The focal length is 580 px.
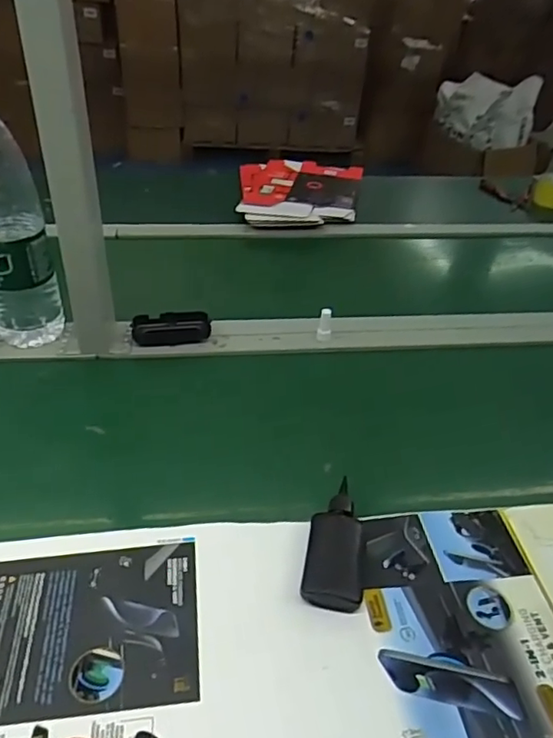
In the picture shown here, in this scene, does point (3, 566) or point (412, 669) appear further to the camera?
point (3, 566)

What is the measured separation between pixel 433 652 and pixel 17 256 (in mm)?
635

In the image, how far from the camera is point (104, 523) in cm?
102.1

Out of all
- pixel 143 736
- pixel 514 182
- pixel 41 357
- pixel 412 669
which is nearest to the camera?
pixel 143 736

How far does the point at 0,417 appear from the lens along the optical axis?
34.24 inches

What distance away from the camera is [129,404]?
2.984 feet

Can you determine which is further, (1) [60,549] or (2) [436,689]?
(1) [60,549]

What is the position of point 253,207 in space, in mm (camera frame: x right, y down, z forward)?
(-48, -327, 1176)

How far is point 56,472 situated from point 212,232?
1.677 ft

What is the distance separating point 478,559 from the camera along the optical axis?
1.846 ft

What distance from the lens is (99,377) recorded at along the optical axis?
86.9cm

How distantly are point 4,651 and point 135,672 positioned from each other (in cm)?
11.0

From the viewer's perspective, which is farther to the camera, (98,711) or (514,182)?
(514,182)

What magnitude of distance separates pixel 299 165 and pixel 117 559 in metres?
1.169

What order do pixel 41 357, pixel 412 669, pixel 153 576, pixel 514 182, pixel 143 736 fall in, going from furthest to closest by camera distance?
1. pixel 514 182
2. pixel 41 357
3. pixel 153 576
4. pixel 412 669
5. pixel 143 736

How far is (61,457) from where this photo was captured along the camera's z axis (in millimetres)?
932

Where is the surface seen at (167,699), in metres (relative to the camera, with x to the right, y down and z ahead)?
(-0.085, 0.258, 0.452)

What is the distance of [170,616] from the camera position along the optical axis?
0.499 metres

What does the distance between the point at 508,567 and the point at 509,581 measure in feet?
0.072

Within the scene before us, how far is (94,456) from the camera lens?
943 mm

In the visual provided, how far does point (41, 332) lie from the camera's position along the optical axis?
831mm

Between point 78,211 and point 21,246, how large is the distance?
0.322 feet

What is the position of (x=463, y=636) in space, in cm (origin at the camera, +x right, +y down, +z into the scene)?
(16.3, 23.2, 50.4)
